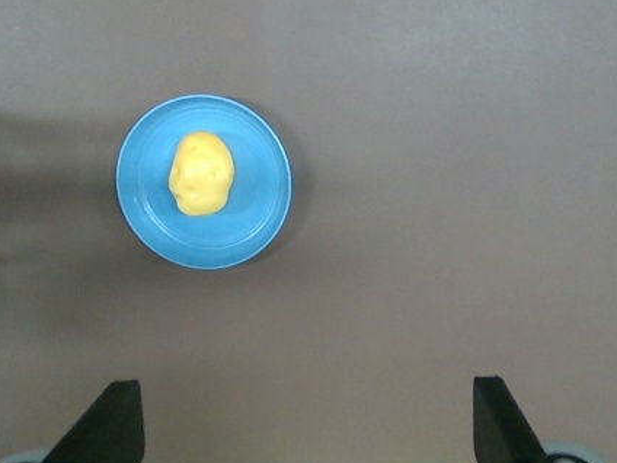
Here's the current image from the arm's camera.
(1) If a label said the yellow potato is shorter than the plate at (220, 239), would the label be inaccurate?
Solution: no
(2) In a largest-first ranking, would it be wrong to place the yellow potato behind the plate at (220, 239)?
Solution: no
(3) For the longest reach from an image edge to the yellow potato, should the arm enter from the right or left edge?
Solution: right
